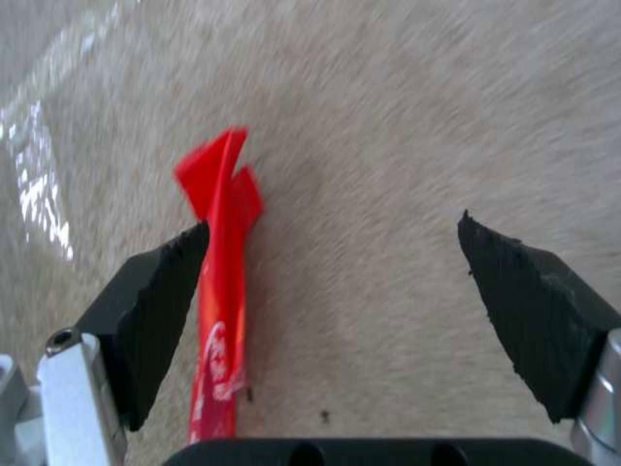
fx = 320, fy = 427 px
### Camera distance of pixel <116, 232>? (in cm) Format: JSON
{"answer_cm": 25.5}

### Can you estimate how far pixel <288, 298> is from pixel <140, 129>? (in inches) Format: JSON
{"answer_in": 6.9}

